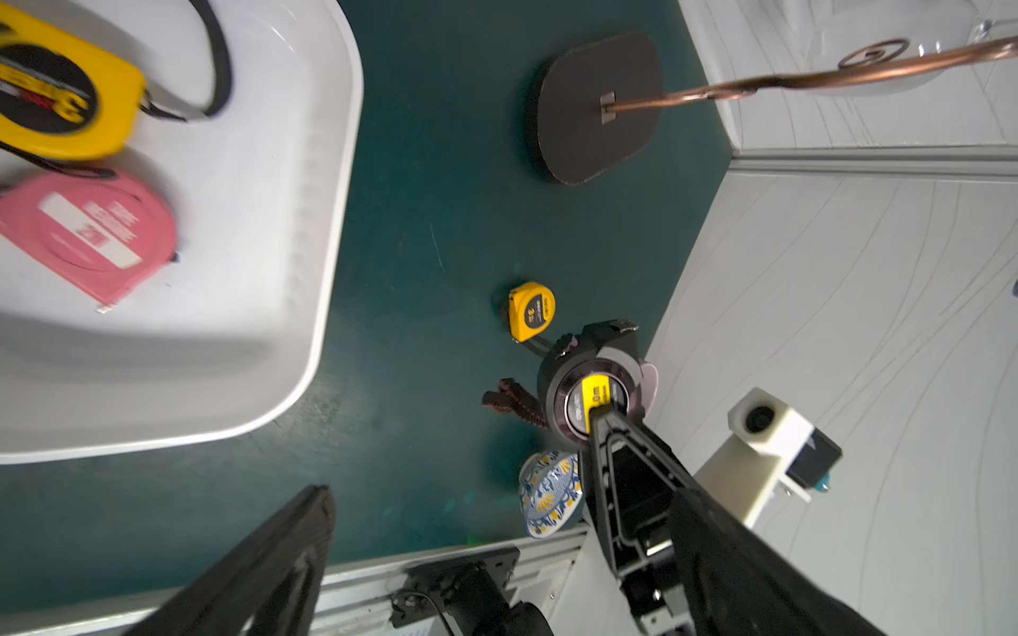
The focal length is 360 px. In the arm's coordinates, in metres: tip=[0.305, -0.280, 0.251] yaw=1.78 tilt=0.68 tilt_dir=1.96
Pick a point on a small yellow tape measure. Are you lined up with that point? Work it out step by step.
Small yellow tape measure: pixel (532, 299)
Spot straight below the gripper: (328, 314)
Offset right in the image ≈ 0.208 m
Offset up in the image ≈ -0.045 m, ignoring height (the point only appears above the landing spot because of the viewpoint)
Image right, in the arm's axes = (cos(yaw), sin(yaw)) = (cos(1.78), sin(1.78)) = (-0.208, 0.978)
Image up, in the arm's axes = (-sin(yaw), cos(yaw)) = (-0.978, -0.208)
Move = offset right · image right + offset up · image up = 0.208 · (-0.208, 0.978) + (-0.045) · (-0.978, -0.208) = (0.001, 0.213) m
Goal = tip + move = (0.305, -0.280) + (0.001, 0.213) = (0.306, -0.067) m
Length of the move = √(0.001² + 0.213²) = 0.213 m
Lined up (within 0.02 m)? 0.213 ≥ 0.02, so no
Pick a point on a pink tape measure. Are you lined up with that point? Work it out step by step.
Pink tape measure: pixel (97, 228)
Spot straight below the gripper: (328, 314)
Offset right in the image ≈ -0.092 m
Offset up in the image ≈ 0.053 m
Image right, in the arm's axes = (cos(yaw), sin(yaw)) = (cos(1.78), sin(1.78)) = (-0.208, 0.978)
Image up, in the arm's axes = (-sin(yaw), cos(yaw)) = (-0.978, -0.208)
Move = offset right · image right + offset up · image up = -0.092 · (-0.208, 0.978) + 0.053 · (-0.978, -0.208) = (-0.033, -0.101) m
Goal = tip + move = (0.305, -0.280) + (-0.033, -0.101) = (0.272, -0.381) m
Length of the move = √((-0.033)² + (-0.101)²) = 0.106 m
Lined up (within 0.02 m)? 0.106 ≥ 0.02, so no
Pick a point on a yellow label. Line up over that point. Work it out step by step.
Yellow label: pixel (595, 385)
Spot straight below the gripper: (328, 314)
Offset right in the image ≈ 0.107 m
Offset up in the image ≈ -0.030 m
Image right, in the arm's axes = (cos(yaw), sin(yaw)) = (cos(1.78), sin(1.78)) = (-0.208, 0.978)
Image up, in the arm's axes = (-sin(yaw), cos(yaw)) = (-0.978, -0.208)
Move = offset right · image right + offset up · image up = 0.107 · (-0.208, 0.978) + (-0.030) · (-0.978, -0.208) = (0.007, 0.111) m
Goal = tip + move = (0.305, -0.280) + (0.007, 0.111) = (0.312, -0.169) m
Length of the move = √(0.007² + 0.111²) = 0.111 m
Already lined up (within 0.02 m)? 0.111 ≥ 0.02, so no
